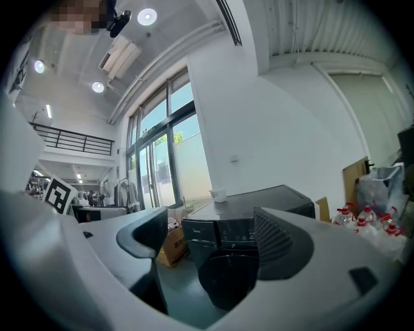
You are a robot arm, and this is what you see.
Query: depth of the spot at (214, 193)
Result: Its depth is about 72.2 cm.
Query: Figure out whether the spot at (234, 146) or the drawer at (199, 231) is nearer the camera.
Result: The drawer at (199, 231) is closest.
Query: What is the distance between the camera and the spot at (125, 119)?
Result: 384.0 cm, roughly.
